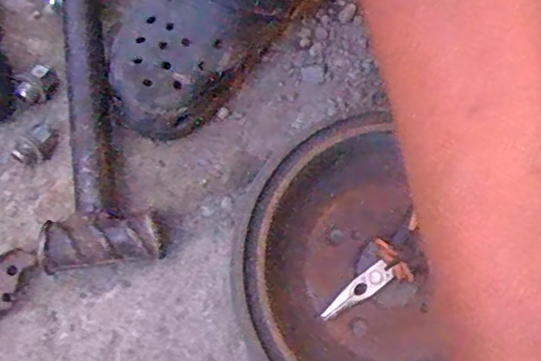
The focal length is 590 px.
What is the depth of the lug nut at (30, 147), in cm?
49.9
